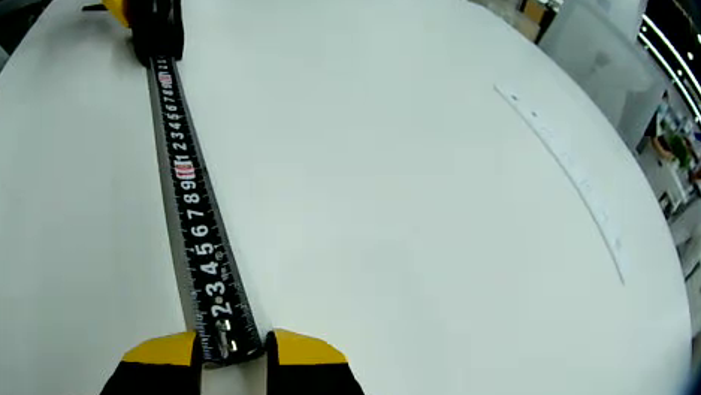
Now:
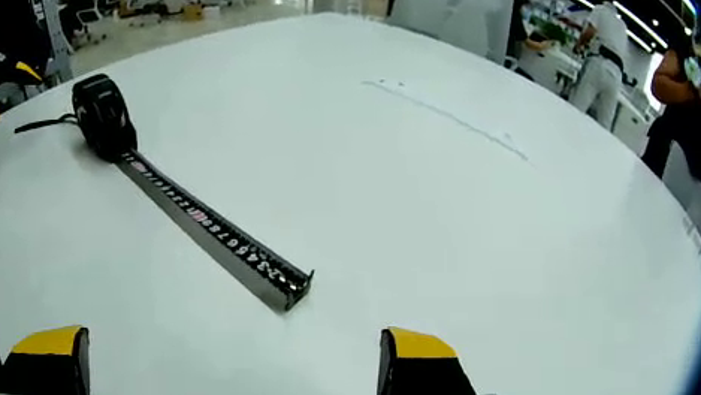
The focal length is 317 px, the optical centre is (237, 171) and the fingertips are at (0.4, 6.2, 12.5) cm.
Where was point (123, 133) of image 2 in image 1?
[167, 33]
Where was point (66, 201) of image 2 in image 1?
[76, 98]
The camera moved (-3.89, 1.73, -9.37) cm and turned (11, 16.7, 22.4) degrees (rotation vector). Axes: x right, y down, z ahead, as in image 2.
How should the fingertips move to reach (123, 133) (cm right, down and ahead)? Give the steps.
In image 1: (167, 33)
Lens distortion: small
With the camera's turn undone = (167, 33) rotated by (-11, -16.7, -22.4) degrees = (28, 144)
Shift in x = 28 - 123 = -95 px
Pixels from centre = 28 - 237 = -209 px
Depth = (focal length * move right - pixels from centre * move ahead) / shift = (317 * (-3.89) - (-209) * (-9.37)) / (-95) = (-1233.13 - 1958.33) / (-95) = -3191.46 / (-95) = 33.6 cm
Right of the camera: about -12.8 cm
Down from the camera: about -4.2 cm
Offset = (right, down, depth) - fingertips = (-12.8, -4.2, 33.6) - (0.4, 6.2, 12.5) = (-13.2, -10.4, 21.1) cm
Between the fingers? no
